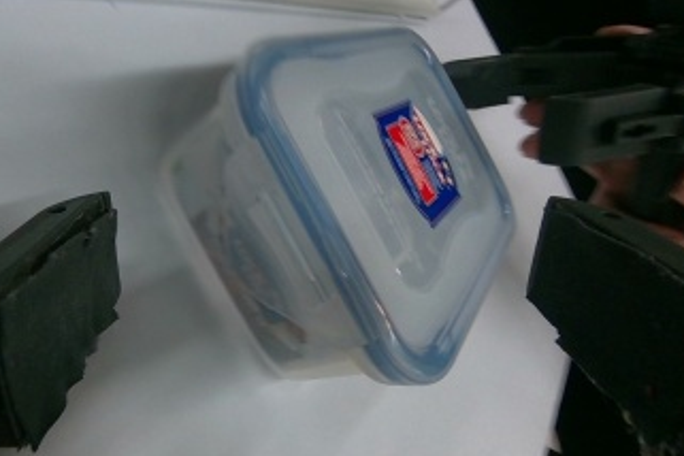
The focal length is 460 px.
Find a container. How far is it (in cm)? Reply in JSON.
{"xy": [352, 201], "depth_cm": 11.3}
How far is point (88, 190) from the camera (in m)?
0.122
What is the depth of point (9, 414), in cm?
6.5
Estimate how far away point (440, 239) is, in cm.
13.6
